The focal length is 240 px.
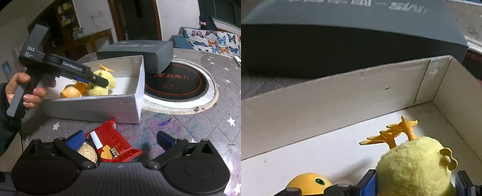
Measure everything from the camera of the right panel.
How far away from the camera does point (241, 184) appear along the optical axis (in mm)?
184

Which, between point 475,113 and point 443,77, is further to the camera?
point 443,77

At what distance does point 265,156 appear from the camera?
0.679 ft

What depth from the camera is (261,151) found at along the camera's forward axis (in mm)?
207

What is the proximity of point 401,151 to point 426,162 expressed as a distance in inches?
0.69

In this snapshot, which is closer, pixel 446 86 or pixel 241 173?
pixel 241 173

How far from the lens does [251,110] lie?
0.565ft

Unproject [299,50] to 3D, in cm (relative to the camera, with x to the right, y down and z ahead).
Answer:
(-7.4, -5.6, 26.8)

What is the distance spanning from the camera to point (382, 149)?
224 millimetres

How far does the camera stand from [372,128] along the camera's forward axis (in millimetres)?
242

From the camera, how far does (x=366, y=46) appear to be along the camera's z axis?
0.263m

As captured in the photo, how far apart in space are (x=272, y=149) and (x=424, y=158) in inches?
5.91

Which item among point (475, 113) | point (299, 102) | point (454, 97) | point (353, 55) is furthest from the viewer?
point (353, 55)

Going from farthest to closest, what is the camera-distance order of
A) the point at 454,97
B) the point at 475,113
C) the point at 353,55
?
the point at 353,55 → the point at 454,97 → the point at 475,113

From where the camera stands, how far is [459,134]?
242mm

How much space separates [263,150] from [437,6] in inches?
12.15

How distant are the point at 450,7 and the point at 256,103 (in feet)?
1.728

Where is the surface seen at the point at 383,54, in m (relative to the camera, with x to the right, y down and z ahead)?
(0.024, -0.050, 0.268)

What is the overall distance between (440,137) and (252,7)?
0.449m

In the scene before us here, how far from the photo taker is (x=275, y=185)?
0.619 ft

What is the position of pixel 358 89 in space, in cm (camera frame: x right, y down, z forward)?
(-0.3, -0.7, 21.3)

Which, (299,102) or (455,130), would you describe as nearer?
(299,102)

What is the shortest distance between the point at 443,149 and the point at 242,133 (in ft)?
0.526
